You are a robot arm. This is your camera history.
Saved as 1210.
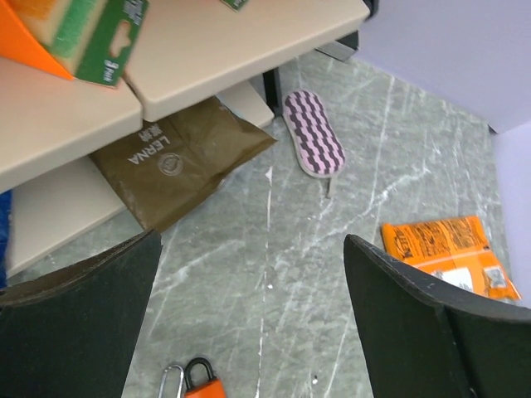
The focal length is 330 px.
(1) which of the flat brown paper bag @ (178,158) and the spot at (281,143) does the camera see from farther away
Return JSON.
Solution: {"value": "spot at (281,143)"}
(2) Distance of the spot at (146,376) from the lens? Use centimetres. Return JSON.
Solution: {"value_cm": 35.5}
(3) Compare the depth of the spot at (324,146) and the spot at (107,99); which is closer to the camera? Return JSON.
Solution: {"value": "spot at (107,99)"}
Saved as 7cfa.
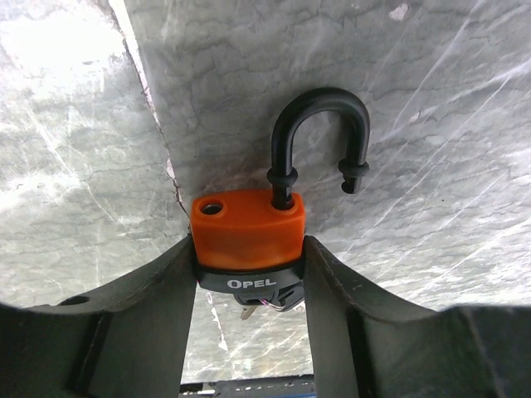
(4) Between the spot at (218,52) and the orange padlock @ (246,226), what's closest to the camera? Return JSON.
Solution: {"value": "spot at (218,52)"}
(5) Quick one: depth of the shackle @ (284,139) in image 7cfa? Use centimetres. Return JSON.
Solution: {"value_cm": 9.9}
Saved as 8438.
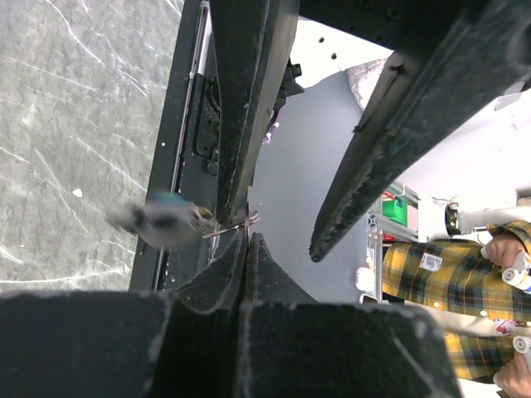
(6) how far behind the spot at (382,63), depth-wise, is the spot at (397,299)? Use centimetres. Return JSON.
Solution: {"value_cm": 23.1}
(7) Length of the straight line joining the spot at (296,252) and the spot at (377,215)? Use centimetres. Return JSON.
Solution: {"value_cm": 29.7}
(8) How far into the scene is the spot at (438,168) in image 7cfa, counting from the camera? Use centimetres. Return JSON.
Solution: {"value_cm": 12.6}
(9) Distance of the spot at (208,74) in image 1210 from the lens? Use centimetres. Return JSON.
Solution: {"value_cm": 20.3}
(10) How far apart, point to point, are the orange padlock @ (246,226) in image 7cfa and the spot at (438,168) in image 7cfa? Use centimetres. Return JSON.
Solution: {"value_cm": 7.8}
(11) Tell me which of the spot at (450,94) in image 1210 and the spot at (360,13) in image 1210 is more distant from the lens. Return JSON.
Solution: {"value": "spot at (450,94) in image 1210"}
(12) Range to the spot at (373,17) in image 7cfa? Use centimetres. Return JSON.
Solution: {"value_cm": 8.2}
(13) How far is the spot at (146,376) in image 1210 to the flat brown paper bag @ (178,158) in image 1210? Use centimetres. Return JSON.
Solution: {"value_cm": 24.5}
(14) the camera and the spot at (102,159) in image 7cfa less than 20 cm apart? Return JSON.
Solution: {"value": true}
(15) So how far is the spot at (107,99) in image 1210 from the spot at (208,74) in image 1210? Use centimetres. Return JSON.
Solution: {"value_cm": 6.3}
